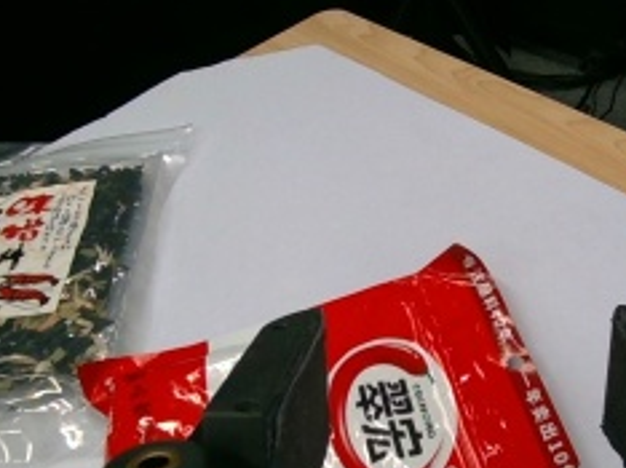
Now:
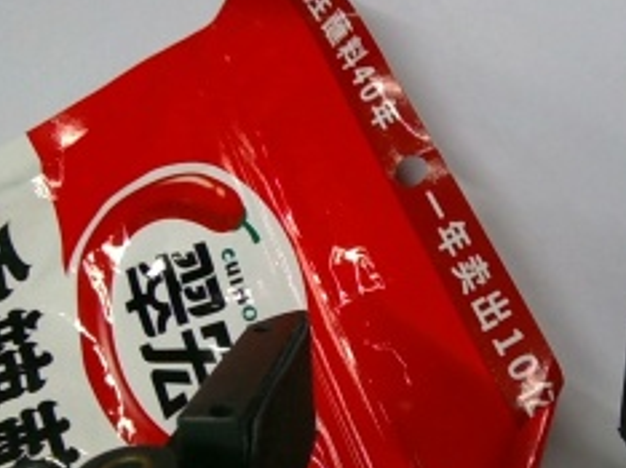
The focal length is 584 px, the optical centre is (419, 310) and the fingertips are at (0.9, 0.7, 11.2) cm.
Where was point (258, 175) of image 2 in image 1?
[434, 350]
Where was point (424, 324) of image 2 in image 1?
[515, 435]
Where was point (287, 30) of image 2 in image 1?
[458, 285]
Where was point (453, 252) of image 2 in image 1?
[533, 403]
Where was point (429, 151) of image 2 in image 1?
[525, 354]
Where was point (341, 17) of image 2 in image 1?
[487, 285]
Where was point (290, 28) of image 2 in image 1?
[459, 284]
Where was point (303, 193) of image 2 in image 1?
[458, 363]
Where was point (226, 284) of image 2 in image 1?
[415, 401]
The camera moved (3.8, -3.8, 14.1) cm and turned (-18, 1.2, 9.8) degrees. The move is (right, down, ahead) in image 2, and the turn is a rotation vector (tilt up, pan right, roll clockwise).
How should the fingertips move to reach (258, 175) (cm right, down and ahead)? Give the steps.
In image 1: (434, 350)
Lens distortion: small
Corrected for the turn = (434, 350) rotated by (18, -1.2, -9.8) degrees = (413, 162)
Parallax in x = 413 - 258 = 155 px
Pixels from centre = 413 - 419 = -6 px
Depth = (focal length * move right - pixels from centre * move ahead) / parallax = (584 * 3.8 - (-6) * 14.1) / 155 = (2219.2 - (-84.6)) / 155 = 2303.8 / 155 = 14.9 cm
Right of the camera = (x - centre x) * depth / focal length = (258 - 419) * 14.9 / 584 = -4.1 cm
Down from the camera = (y - centre y) * depth / focal length = (175 - 310) * 14.9 / 584 = -3.4 cm
From the fingertips = (right, down, depth) - fingertips = (-4.1, -3.4, 14.9) - (0.9, 0.7, 11.2) = (-5.0, -4.1, 3.7) cm
Would the fingertips close on that exact spot? no
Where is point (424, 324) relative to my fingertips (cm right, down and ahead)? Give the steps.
In image 1: (515, 435)
Lens distortion: small
Corrected for the turn = (515, 435) rotated by (18, -1.2, -9.8) degrees = (505, 233)
Parallax in y = 233 - 324 = -91 px
Pixels from centre = 233 - 310 = -77 px
Depth = (focal length * move down - pixels from centre * move ahead) / parallax = (584 * (-3.8) - (-77) * 14.1) / (-91) = (-2219.2 - (-1085.7)) / (-91) = -1133.5 / (-91) = 12.5 cm
Right of the camera = (x - centre x) * depth / focal length = (424 - 419) * 12.5 / 584 = 0.1 cm
Down from the camera = (y - centre y) * depth / focal length = (324 - 310) * 12.5 / 584 = 0.3 cm
From the fingertips = (right, down, depth) - fingertips = (0.1, 0.3, 12.5) - (0.9, 0.7, 11.2) = (-0.8, -0.4, 1.3) cm
Would the fingertips close on that exact spot? maybe
